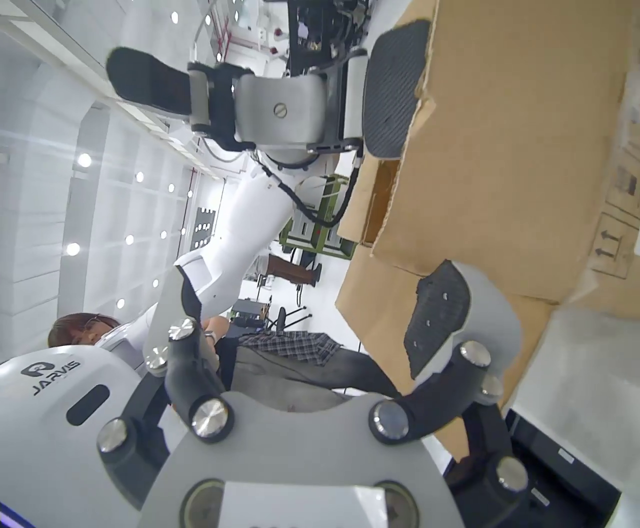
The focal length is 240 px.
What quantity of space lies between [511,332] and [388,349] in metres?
0.20

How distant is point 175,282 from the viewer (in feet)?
0.33

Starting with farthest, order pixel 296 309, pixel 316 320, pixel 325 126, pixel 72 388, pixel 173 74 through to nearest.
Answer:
pixel 296 309, pixel 316 320, pixel 72 388, pixel 325 126, pixel 173 74

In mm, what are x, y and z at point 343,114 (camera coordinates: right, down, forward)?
(17, -80, 131)

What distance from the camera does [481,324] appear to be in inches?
2.80

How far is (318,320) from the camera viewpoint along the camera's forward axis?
2995 mm

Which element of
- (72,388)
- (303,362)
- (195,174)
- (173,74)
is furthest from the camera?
(195,174)

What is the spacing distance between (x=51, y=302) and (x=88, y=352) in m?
5.25

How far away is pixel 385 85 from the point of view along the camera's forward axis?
108 mm

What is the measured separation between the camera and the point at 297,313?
370.3cm

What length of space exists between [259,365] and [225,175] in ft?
22.63

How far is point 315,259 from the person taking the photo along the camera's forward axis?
11.999 feet

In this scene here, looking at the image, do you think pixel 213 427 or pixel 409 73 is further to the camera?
pixel 409 73

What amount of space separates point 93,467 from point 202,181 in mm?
7561

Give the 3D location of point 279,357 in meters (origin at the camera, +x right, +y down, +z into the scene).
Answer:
(-0.132, 0.398, 0.936)

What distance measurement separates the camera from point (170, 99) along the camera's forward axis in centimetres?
11.0

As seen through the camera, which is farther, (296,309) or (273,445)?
(296,309)

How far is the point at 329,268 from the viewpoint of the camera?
3.12 meters

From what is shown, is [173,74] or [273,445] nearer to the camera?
[273,445]

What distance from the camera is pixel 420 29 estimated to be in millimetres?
94

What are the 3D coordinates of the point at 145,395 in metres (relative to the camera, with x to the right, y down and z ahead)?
(-0.052, 0.043, 0.071)

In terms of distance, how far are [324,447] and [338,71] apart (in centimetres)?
16.4
